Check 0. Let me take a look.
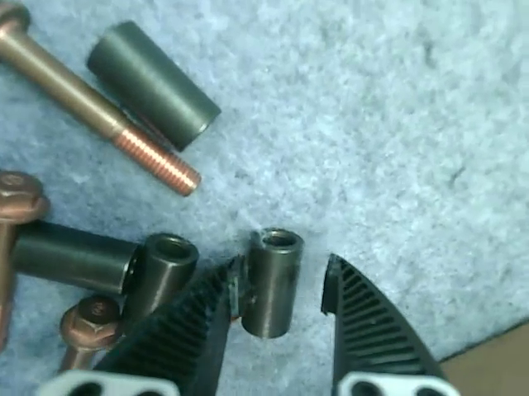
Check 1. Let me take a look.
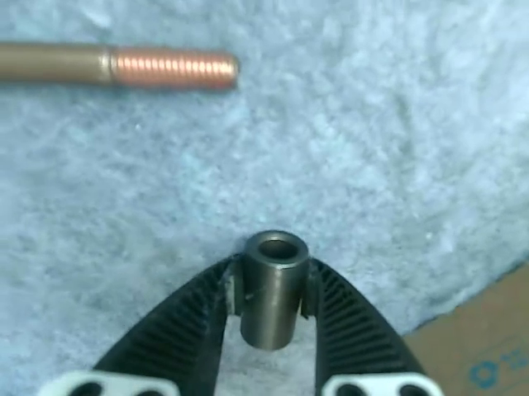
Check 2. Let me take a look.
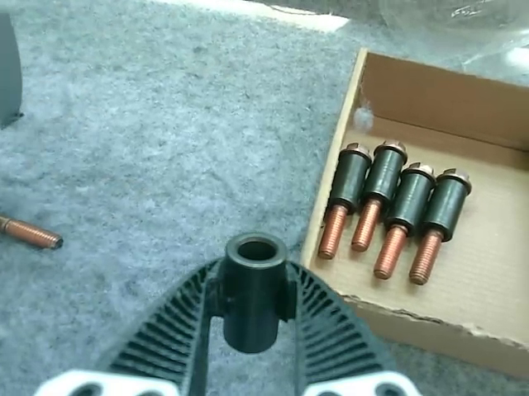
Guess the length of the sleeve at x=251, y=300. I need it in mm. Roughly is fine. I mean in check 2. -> approx. 39 millimetres
